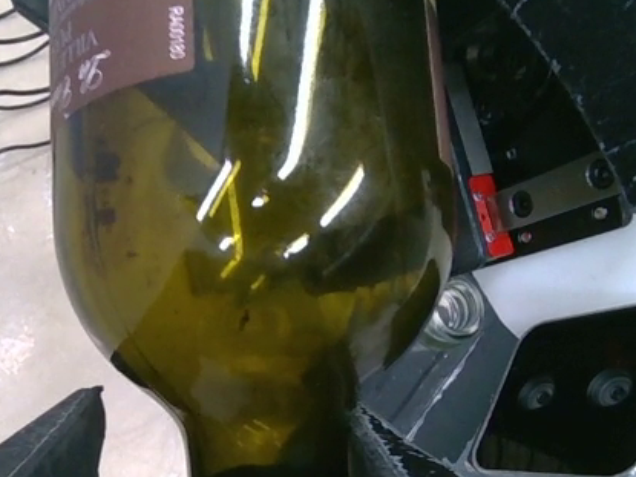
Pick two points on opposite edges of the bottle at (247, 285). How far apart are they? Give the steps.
Actual size ≈ 6.6 cm
Edges: (66, 288), (441, 282)
Size in pixels = √((441 − 66)² + (288 − 282)²) = 375 px
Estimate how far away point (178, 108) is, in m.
0.098
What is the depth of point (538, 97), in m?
0.145
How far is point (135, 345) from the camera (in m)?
0.109
